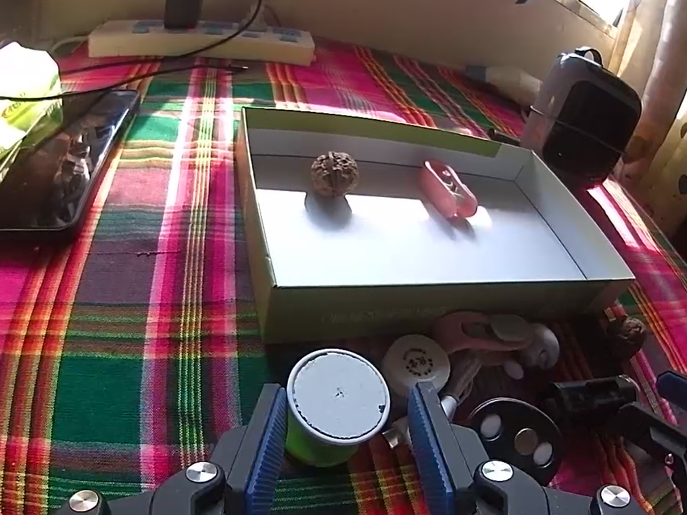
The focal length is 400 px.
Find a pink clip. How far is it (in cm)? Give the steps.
Location: (447, 189)
Opposite edges: (424, 163), (468, 219)
Span in the image = sqrt((468 - 424)**2 + (219 - 163)**2) = 71 px
Actual span ~ 4.8 cm
Depth = focal length * actual span / span in the image = 400 * 4.8 / 71 = 27.0 cm
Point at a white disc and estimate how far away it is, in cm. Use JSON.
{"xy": [415, 364], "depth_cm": 15.5}
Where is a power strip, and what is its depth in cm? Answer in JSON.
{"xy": [205, 40], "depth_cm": 34.5}
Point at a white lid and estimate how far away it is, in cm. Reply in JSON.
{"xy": [337, 410], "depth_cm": 12.1}
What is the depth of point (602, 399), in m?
0.163
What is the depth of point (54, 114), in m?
0.226
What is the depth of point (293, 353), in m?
0.166
